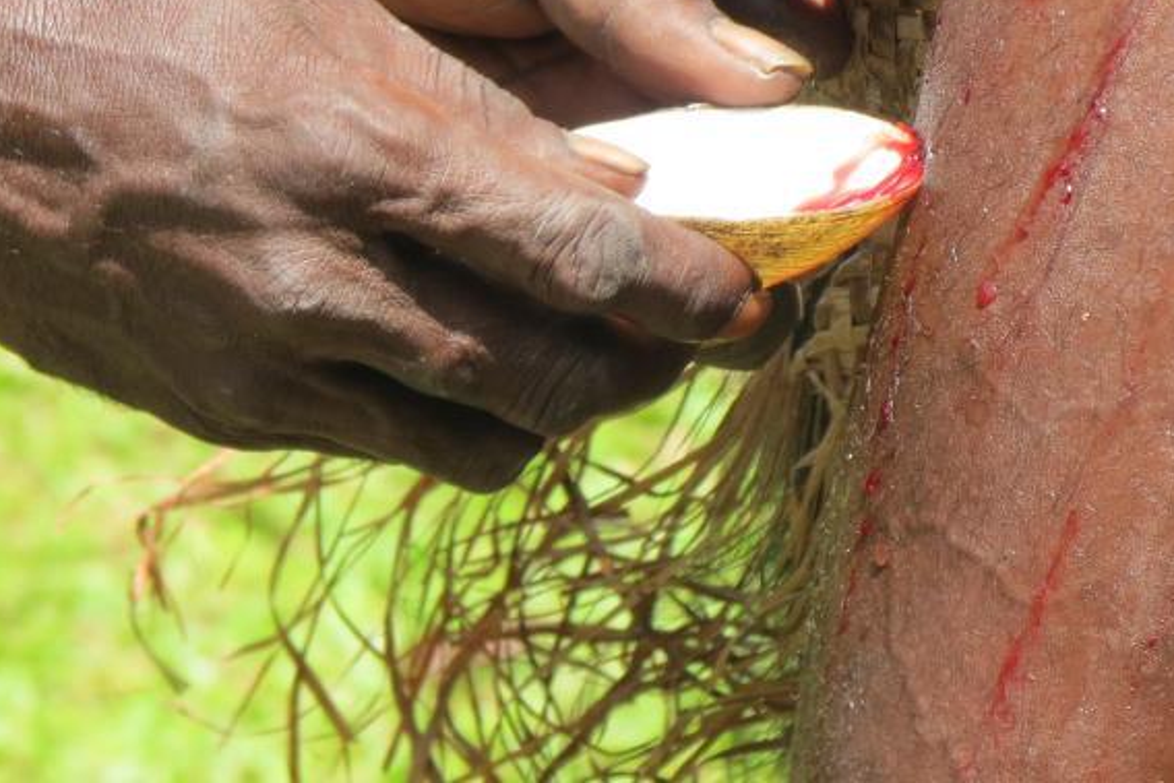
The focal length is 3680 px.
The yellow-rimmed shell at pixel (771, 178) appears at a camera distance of 30.7 inches.
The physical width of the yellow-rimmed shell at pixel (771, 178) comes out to 1.5 inches.
